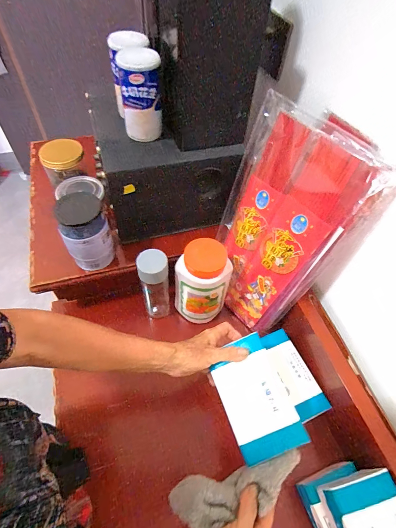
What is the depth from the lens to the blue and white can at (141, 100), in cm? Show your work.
Edge pixels: (138, 48), (140, 142)
Physical size across the line of sight ~ 15.8 cm
Size in the image = sqrt((140 - 138)**2 + (142 - 48)**2) = 94 px
Focal length ~ 290 px
Distance = focal length * physical size / size in the image = 290 * 15.8 / 94 = 48.7 cm
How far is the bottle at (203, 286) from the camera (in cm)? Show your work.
Edge pixels: (212, 238), (189, 321)
Physical size across the line of sight ~ 16.8 cm
Size in the image = sqrt((212 - 189)**2 + (321 - 238)**2) = 86 px
Distance = focal length * physical size / size in the image = 290 * 16.8 / 86 = 56.7 cm
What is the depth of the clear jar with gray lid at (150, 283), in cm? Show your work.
Edge pixels: (149, 249), (163, 317)
Physical size across the line of sight ~ 14.0 cm
Size in the image = sqrt((163 - 149)**2 + (317 - 249)**2) = 69 px
Distance = focal length * physical size / size in the image = 290 * 14.0 / 69 = 58.8 cm
